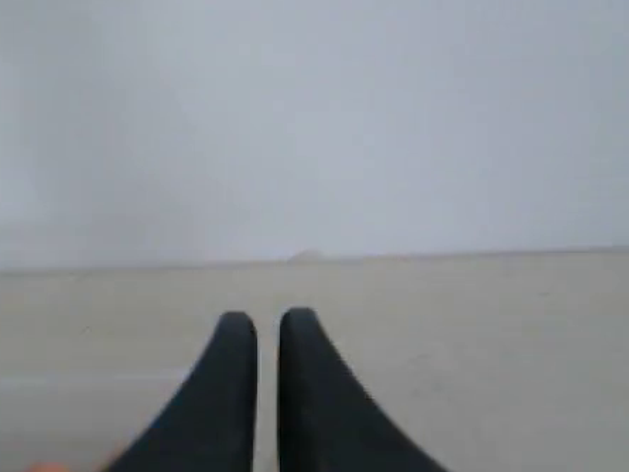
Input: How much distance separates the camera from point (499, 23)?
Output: Estimated at 37.0 cm.
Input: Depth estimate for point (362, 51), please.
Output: Close to 38.5 cm.
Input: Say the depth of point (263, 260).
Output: 50.0 cm from the camera.
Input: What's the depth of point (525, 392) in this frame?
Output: Close to 41.3 cm.
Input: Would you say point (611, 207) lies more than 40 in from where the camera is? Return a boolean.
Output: false
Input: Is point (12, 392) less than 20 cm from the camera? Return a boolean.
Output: false
